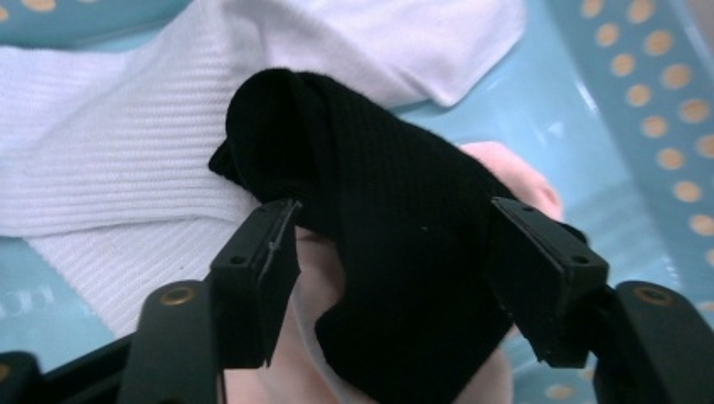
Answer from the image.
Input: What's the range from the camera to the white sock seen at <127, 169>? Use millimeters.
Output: 117 mm
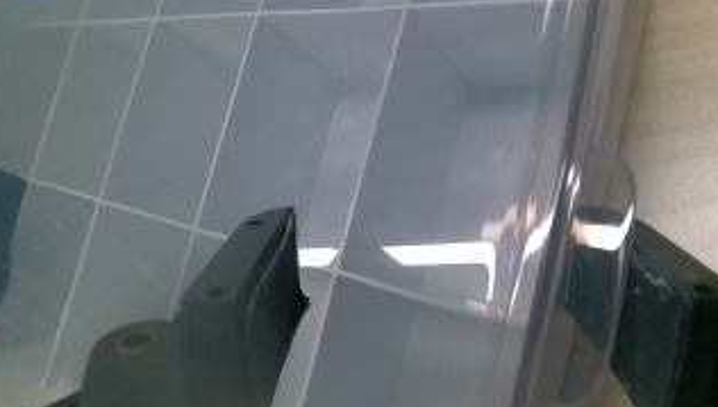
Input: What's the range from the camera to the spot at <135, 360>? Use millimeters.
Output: 66 mm
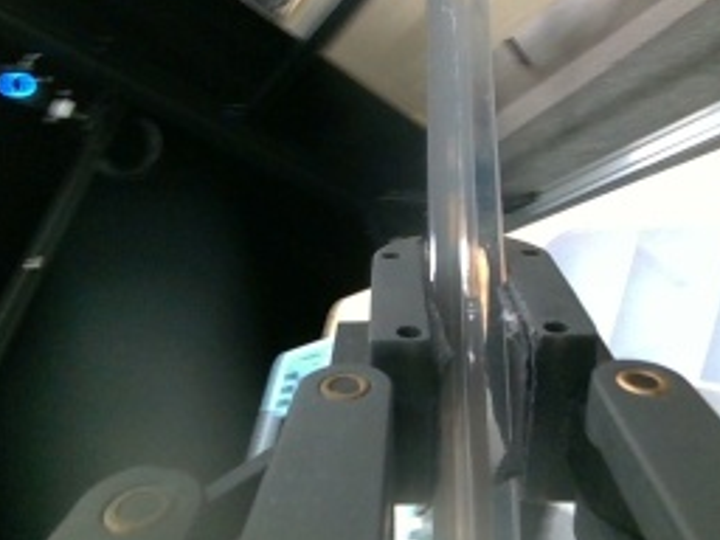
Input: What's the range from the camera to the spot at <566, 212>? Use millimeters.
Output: 488 mm
